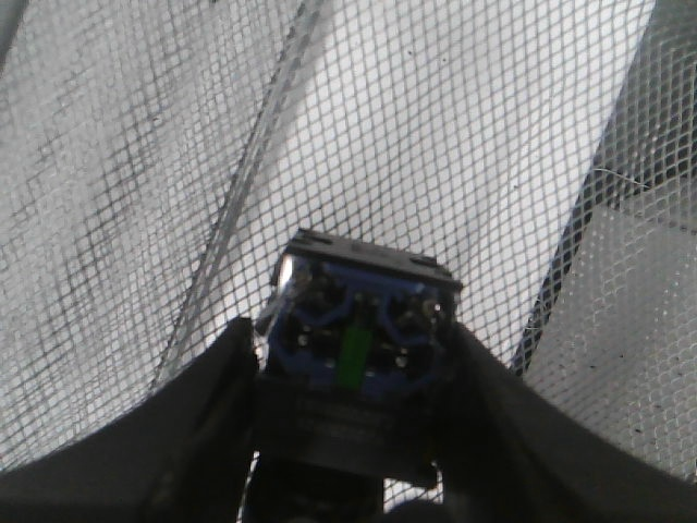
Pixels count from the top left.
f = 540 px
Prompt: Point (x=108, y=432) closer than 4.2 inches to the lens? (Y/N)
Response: Y.

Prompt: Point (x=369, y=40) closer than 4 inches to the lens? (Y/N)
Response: N.

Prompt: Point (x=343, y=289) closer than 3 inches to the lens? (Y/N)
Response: N.

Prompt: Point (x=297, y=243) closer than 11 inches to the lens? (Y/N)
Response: Y.

